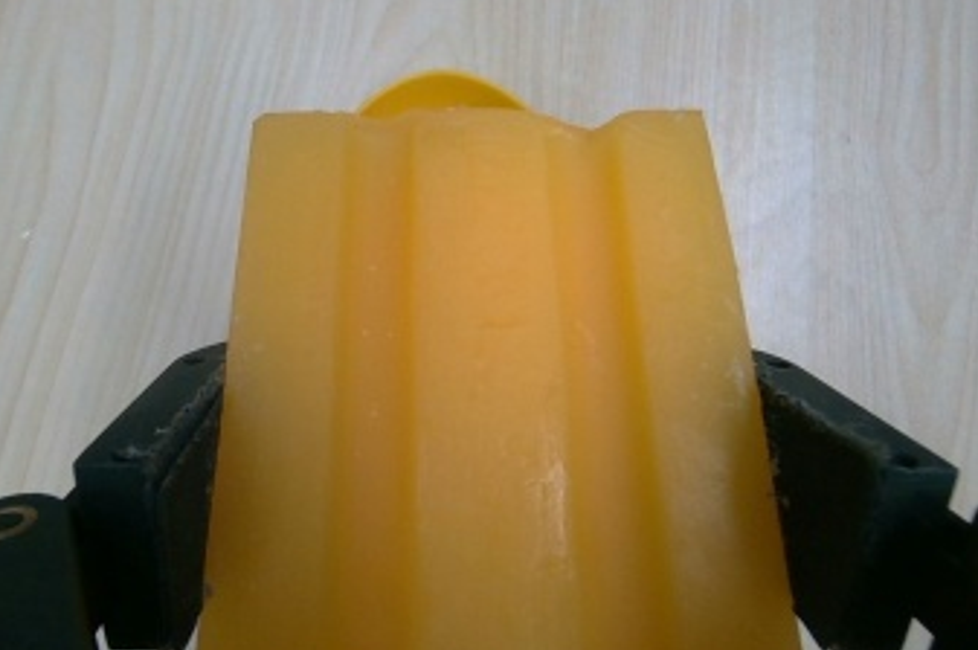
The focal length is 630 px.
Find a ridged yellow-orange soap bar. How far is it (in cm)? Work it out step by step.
Location: (494, 526)
Opposite edges: (227, 398), (755, 398)
Size in pixels = 755 - 227 = 528 px
True size ≈ 6.7 cm
Distance from the camera = focal length * true size / size in pixels = 630 * 6.7 / 528 = 8.0 cm
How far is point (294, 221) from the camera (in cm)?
8.6
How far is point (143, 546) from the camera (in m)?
0.066
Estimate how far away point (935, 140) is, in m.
0.206
